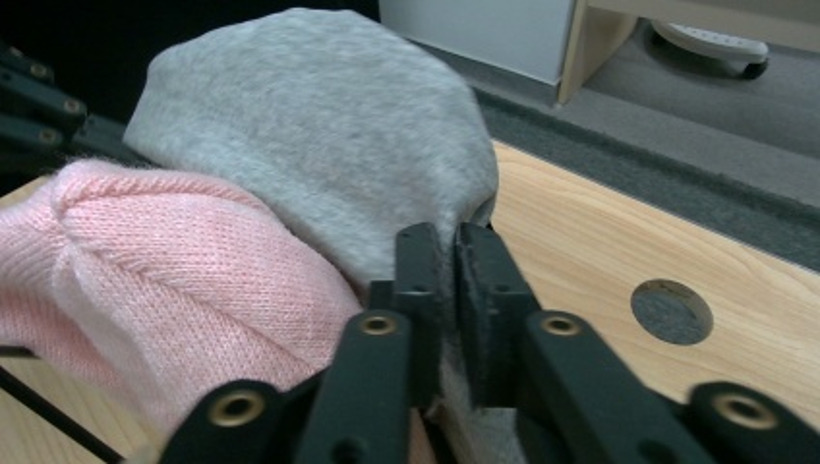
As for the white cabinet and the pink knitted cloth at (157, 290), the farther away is the white cabinet.
